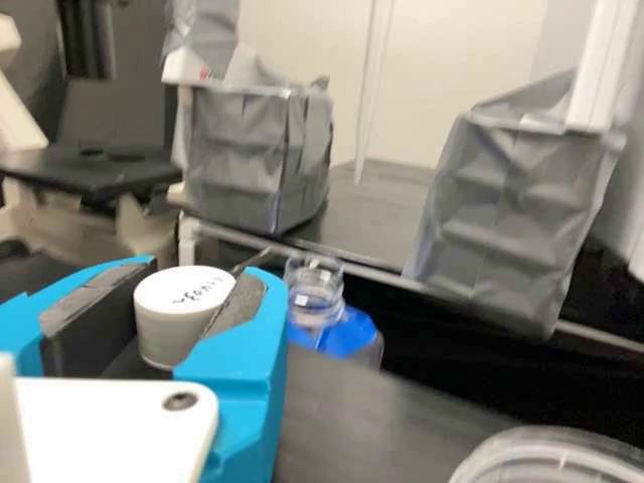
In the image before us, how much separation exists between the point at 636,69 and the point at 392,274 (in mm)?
202

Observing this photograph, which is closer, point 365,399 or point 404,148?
point 365,399

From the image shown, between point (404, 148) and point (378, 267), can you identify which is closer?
point (378, 267)

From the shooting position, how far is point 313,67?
2.924 feet

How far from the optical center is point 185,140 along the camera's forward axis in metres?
0.369

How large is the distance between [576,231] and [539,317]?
0.056 meters

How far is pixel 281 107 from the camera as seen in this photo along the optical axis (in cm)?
32.4

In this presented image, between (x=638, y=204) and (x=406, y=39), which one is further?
(x=406, y=39)

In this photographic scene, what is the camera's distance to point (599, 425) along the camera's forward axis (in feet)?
1.455

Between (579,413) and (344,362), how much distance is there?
371mm

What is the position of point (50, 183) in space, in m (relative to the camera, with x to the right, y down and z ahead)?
(-0.230, -0.050, 0.378)

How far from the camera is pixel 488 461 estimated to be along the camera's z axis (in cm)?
14.9

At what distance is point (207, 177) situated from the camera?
36.3cm

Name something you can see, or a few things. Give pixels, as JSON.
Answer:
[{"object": "white cap", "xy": [183, 315]}]

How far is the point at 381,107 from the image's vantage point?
0.845 m

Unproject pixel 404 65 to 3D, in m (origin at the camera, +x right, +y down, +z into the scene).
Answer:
(0.150, -0.323, 0.807)

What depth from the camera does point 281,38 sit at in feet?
2.978

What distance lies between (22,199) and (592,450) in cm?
53.5
